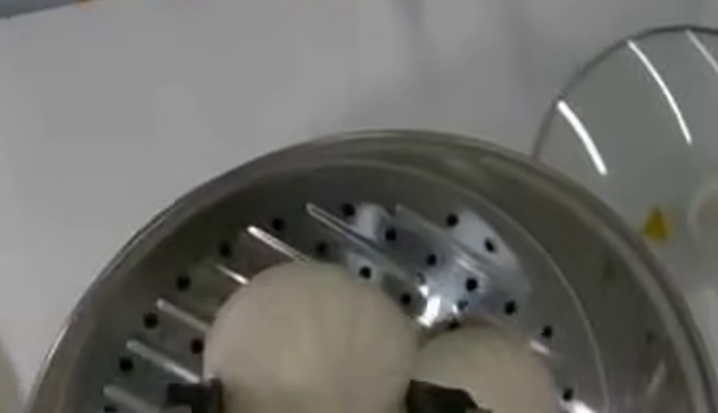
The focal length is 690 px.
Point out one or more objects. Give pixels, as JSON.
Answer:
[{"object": "baozi", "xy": [312, 340]}]

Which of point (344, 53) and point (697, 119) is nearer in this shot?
point (344, 53)

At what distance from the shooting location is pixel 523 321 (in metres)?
0.361

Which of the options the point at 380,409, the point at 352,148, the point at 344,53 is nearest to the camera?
the point at 380,409

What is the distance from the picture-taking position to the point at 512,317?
359mm

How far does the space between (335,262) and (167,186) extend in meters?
0.171

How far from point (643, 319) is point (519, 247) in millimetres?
66

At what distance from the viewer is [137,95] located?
1.471ft

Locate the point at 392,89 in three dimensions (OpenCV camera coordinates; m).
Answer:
(0.022, -0.083, 0.504)

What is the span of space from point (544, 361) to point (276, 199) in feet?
0.540

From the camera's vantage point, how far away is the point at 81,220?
0.434 metres

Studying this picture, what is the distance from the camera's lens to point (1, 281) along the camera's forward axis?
417 mm

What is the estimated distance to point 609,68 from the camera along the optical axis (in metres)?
0.559

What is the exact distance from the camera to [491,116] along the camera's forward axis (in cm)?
52.8

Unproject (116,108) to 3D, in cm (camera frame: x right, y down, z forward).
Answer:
(-16.1, -6.5, 44.4)

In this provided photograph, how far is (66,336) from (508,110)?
386 millimetres

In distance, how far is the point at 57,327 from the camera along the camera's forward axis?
0.426 meters

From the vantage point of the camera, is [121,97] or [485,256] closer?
[485,256]
